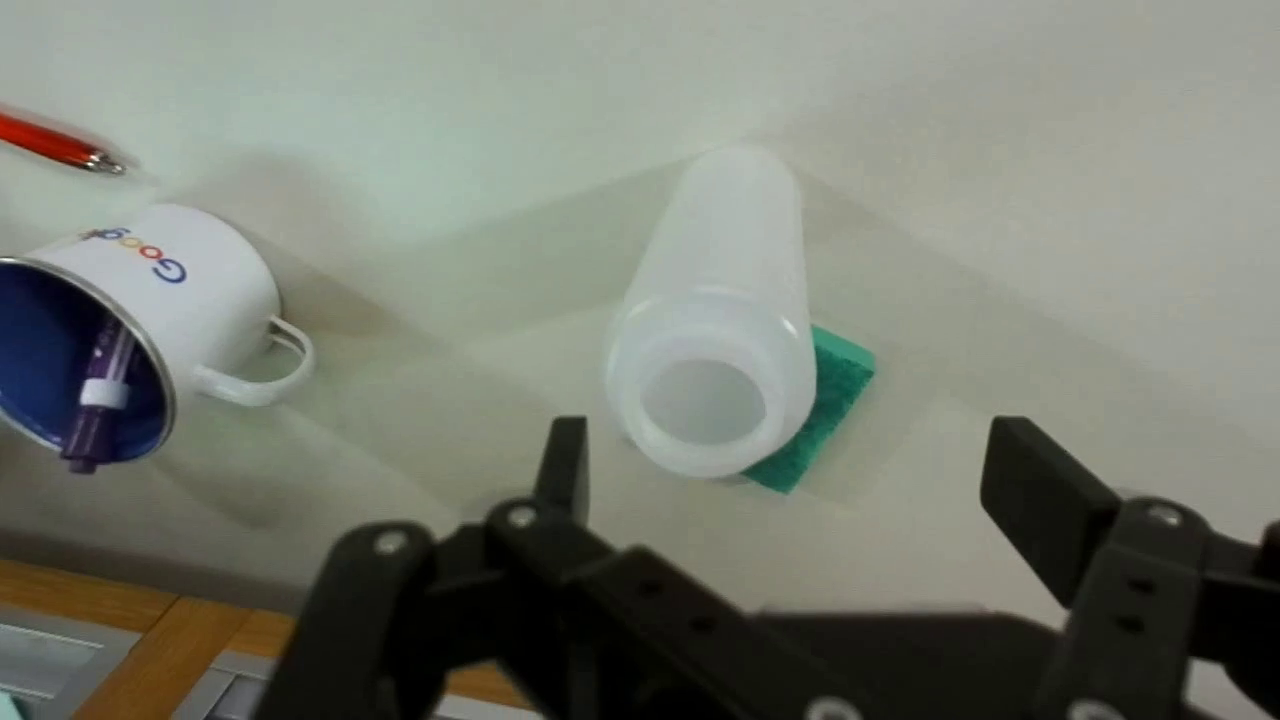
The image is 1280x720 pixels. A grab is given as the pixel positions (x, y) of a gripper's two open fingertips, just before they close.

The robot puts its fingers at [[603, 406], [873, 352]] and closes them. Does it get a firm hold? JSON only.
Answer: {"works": true}

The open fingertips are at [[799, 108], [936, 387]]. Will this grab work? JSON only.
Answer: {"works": false, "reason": "misses"}

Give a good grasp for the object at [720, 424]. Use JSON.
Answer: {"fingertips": [[580, 314], [854, 357]]}

